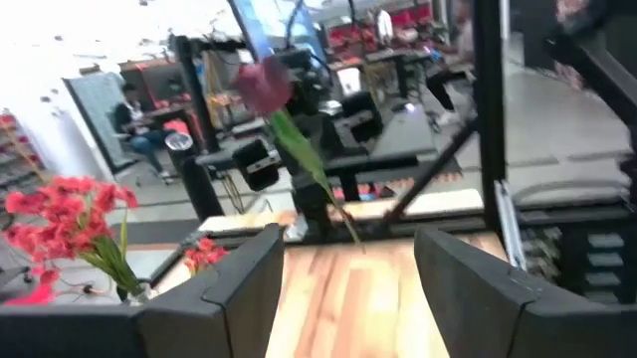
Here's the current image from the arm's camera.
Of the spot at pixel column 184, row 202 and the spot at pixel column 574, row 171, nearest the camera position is the spot at pixel column 574, row 171.
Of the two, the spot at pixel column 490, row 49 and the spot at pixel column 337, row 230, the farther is the spot at pixel column 337, row 230.
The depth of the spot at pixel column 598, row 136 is 8.8 ft.
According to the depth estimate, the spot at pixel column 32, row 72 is 14.7 ft from the camera.
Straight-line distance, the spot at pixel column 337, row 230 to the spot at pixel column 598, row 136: 10.1 ft.
